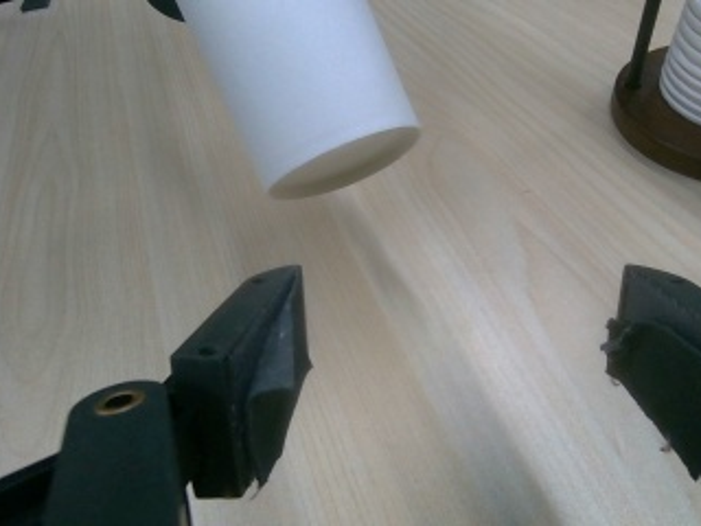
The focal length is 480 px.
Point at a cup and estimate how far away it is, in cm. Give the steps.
Pixel: (296, 55)
Opposite edges: (228, 107), (382, 42)
Apparent size = sqrt((382 - 228)^2 + (107 - 42)^2) = 167 px
Physical size: about 4.9 cm
Distance = focal length * physical size / apparent size = 480 * 4.9 / 167 = 14.1 cm
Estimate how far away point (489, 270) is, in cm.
19.0
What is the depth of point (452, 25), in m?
0.32
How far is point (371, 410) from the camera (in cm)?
15.8
